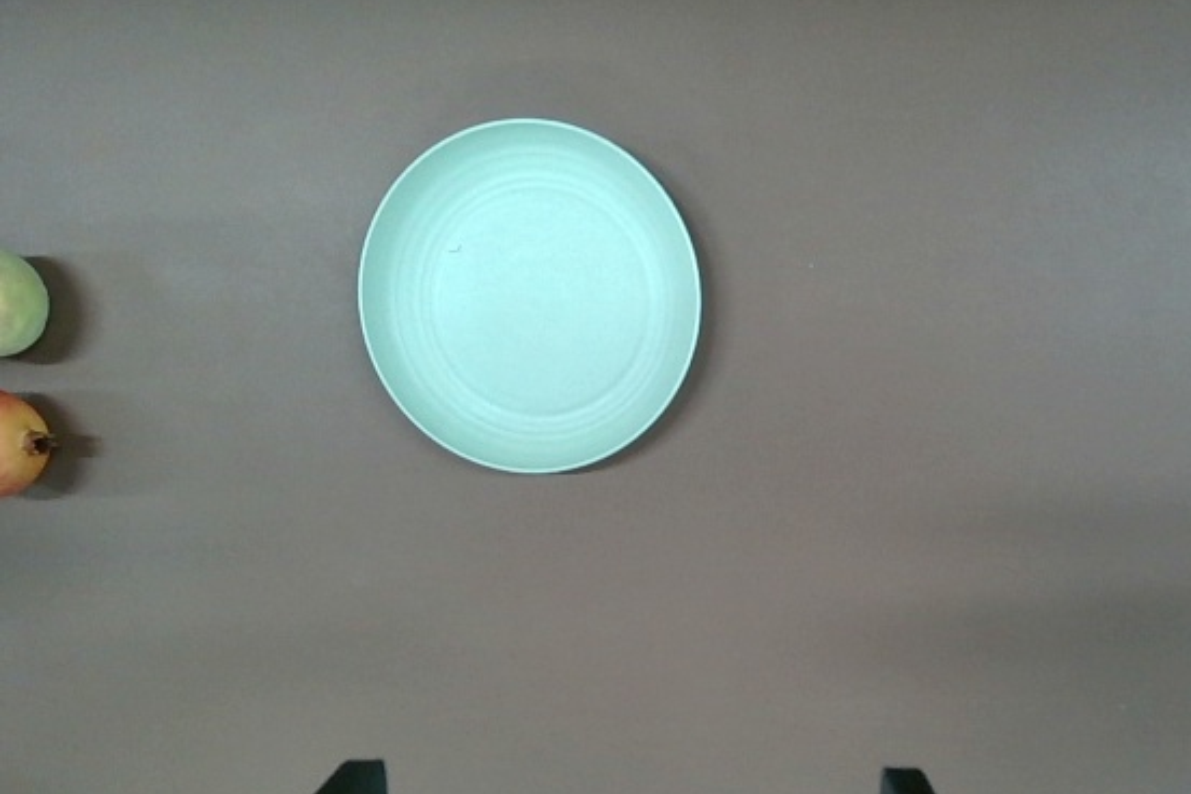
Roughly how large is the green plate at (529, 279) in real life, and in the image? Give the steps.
Real size ≈ 23.0 cm
Edges: (529, 119), (529, 471)
Apparent size = 471 − 119 = 352 px
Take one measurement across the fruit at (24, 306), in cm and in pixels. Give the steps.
Real size ≈ 6.0 cm
Edges: (24, 259), (24, 348)
Apparent size = 348 − 259 = 89 px
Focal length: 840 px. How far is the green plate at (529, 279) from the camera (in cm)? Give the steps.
Distance = focal length × real size / apparent size = 840 × 23.0 / 352 = 54.9 cm
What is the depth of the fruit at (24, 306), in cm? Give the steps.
Distance = focal length × real size / apparent size = 840 × 6.0 / 89 = 56.6 cm
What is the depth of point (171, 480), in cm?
60.8
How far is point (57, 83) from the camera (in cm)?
56.5
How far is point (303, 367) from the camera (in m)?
0.588
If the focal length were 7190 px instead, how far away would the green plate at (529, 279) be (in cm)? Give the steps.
Distance = focal length × real size / apparent size = 7190 × 23.0 / 352 = 469.8 cm
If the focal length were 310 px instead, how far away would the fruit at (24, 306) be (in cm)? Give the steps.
Distance = focal length × real size / apparent size = 310 × 6.0 / 89 = 20.9 cm
